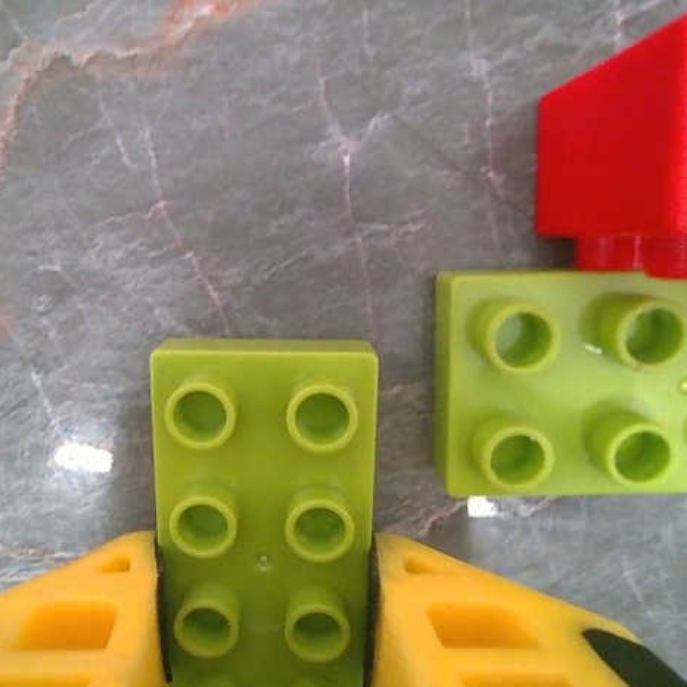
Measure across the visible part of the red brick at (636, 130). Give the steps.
Real size ≈ 2.3 cm
Opposite edges: (636, 44), (636, 270)
Size in the image = 270 − 44 = 226 px
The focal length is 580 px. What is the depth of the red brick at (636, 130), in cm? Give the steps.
Distance = focal length × real size ÷ size in the image = 580 × 2.3 ÷ 226 = 5.9 cm
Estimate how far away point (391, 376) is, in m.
0.088
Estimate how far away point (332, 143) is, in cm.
8.2
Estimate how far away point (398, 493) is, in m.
0.092
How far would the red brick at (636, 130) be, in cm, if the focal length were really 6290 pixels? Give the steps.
Distance = focal length × real size ÷ size in the image = 6290 × 2.3 ÷ 226 = 64.0 cm
